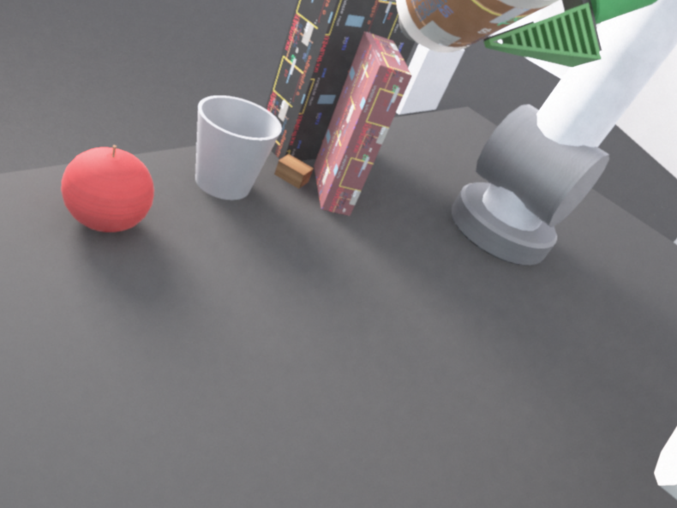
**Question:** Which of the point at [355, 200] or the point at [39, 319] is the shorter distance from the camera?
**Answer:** the point at [39, 319]

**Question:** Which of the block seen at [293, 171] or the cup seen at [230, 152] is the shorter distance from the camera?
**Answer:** the cup

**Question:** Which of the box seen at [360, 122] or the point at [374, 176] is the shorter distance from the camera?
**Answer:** the box seen at [360, 122]

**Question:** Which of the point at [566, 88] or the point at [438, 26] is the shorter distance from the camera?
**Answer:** the point at [438, 26]

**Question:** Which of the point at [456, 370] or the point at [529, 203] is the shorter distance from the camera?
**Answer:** the point at [456, 370]

